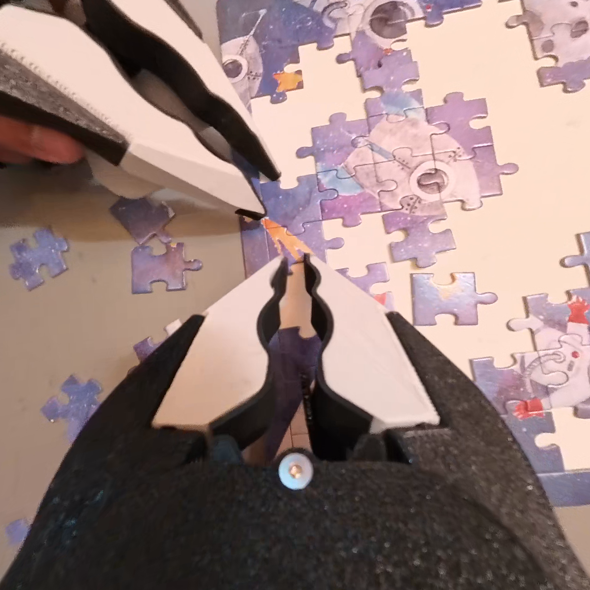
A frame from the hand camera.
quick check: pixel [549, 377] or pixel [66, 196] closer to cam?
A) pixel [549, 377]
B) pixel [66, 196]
A)
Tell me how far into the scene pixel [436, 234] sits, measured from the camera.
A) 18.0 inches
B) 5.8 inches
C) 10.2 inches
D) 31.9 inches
B)
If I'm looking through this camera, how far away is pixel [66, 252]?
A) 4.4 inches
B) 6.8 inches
B)
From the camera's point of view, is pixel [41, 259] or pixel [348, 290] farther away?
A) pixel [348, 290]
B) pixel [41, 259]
B)
